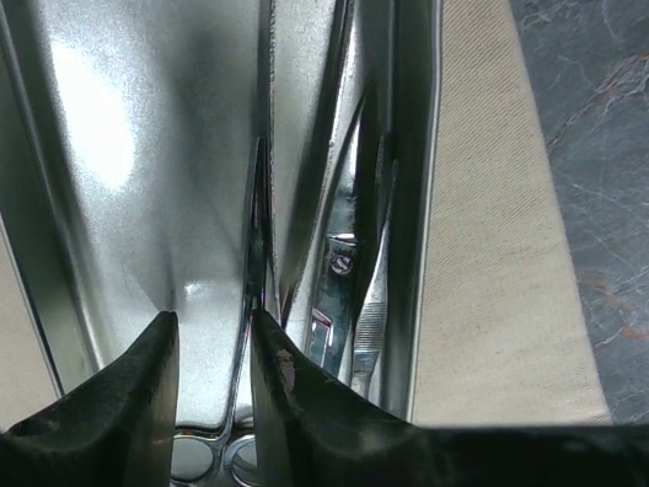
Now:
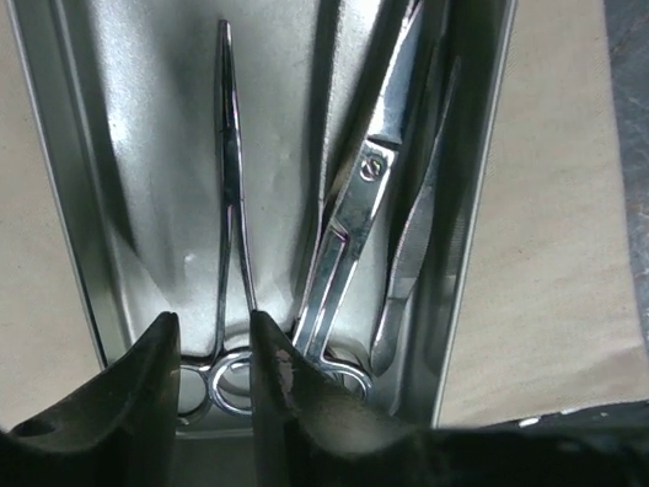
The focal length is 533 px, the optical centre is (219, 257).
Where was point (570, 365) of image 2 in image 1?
hidden
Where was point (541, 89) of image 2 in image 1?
[485, 179]
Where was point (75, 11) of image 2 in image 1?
[43, 119]
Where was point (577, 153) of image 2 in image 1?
[525, 236]
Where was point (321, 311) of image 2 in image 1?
hidden
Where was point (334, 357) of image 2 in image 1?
hidden
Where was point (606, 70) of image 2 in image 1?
[545, 163]
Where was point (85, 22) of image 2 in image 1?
[52, 129]
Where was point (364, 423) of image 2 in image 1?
on the gripper
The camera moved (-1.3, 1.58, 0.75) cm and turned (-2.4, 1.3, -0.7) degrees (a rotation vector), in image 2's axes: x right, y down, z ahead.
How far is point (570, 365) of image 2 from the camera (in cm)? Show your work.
Match in image 1: hidden, so can't triangulate
Estimated depth ~ 16.8 cm
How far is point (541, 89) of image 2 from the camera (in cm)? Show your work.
Match in image 1: (485, 179)
Lens distortion: small
With the camera's turn undone = (485, 179) rotated by (2.4, -1.3, 0.7) degrees = (473, 160)
Disparity in y = 160 - 89 = 71 px
Pixels from centre = 160 - 257 = -97 px
Depth = (focal length * move down - pixels from centre * move ahead) / disparity = (533 * 1.58 - (-97) * 0.75) / 71 = (842.14 - (-72.75)) / 71 = 914.89 / 71 = 12.9 cm
